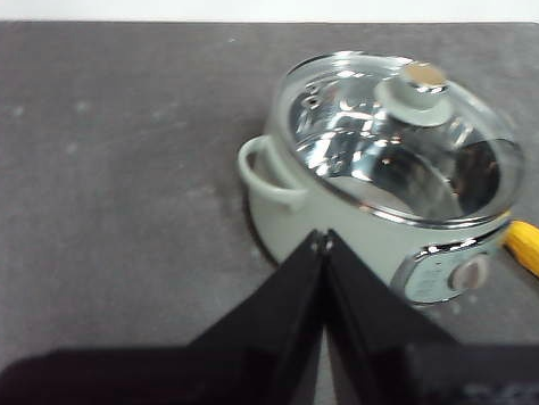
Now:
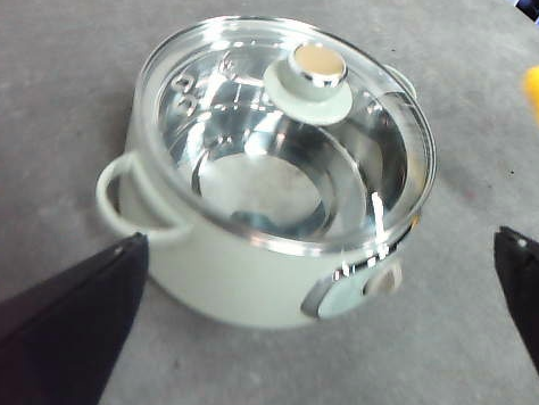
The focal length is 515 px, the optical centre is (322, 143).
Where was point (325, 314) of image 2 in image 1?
[411, 297]
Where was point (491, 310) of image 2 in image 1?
out of view
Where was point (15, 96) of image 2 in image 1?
[181, 112]
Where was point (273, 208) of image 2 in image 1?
hidden
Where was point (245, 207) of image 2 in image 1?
hidden
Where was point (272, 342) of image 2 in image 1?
hidden
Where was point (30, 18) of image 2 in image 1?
[198, 61]
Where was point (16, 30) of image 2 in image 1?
[187, 68]
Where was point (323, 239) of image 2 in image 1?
[414, 216]
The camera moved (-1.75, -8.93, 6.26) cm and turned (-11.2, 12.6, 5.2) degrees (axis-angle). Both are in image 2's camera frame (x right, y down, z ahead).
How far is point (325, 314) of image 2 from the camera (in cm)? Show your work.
Match in image 1: (411, 297)
Lens distortion: small
Corrected for the turn = (411, 297) rotated by (11.2, -12.6, -5.2) degrees = (304, 187)
Parallax in y = 187 - 314 = -127 px
Pixels from centre = 187 - 143 = 44 px
Depth = (focal length * move down - pixels from centre * move ahead) / parallax = (515 * (-8.93) - 44 * 6.26) / (-127) = (-4598.95 - 275.44) / (-127) = -4874.39 / (-127) = 38.4 cm
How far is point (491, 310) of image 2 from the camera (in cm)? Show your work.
Match in image 1: out of view, so can't triangulate
Depth by eye ~ 51.5 cm
